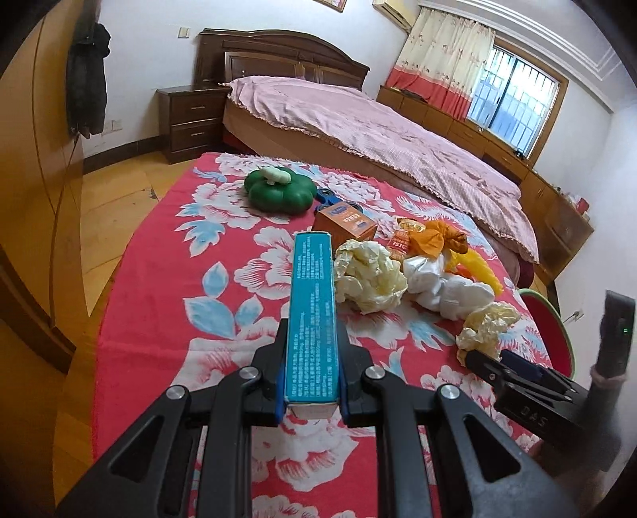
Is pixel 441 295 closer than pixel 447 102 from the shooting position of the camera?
Yes

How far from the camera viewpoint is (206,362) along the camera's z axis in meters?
0.15

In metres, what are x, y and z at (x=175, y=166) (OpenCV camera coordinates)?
(-0.931, -0.643, 1.342)

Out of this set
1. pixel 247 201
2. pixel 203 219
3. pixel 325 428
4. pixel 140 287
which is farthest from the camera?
pixel 247 201

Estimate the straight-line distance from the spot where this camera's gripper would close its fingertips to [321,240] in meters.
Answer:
0.05

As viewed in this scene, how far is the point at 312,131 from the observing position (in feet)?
3.29

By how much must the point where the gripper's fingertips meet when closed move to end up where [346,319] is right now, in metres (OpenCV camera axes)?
(0.027, 0.014, 0.078)

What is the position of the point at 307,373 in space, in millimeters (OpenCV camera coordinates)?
(-3, 39, 81)

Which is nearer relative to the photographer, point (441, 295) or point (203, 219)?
point (441, 295)

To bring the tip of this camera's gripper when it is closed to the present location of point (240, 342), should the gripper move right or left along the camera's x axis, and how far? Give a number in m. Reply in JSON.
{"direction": "left", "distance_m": 0.055}

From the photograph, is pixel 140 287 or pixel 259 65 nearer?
pixel 140 287

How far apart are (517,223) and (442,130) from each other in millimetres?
2534

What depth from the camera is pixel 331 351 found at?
0.09m

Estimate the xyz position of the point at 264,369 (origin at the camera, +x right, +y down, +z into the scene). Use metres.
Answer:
(-0.017, 0.036, 0.076)

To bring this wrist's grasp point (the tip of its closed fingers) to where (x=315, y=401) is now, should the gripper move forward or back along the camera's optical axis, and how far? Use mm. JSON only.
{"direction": "back", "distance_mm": 57}

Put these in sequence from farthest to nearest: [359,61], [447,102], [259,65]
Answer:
[447,102], [359,61], [259,65]

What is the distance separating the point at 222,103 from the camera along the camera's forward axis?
1300mm

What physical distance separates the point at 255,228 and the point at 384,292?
0.15 metres

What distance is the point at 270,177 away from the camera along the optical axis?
10.71 inches

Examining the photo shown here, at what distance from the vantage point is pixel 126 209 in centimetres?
98.0

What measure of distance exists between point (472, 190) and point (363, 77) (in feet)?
8.45

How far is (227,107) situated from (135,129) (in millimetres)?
724

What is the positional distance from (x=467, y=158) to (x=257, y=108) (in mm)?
1536

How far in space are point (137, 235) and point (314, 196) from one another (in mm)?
227

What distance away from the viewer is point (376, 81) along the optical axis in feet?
8.56

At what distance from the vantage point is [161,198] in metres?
1.09

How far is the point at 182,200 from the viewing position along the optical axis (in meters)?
0.27
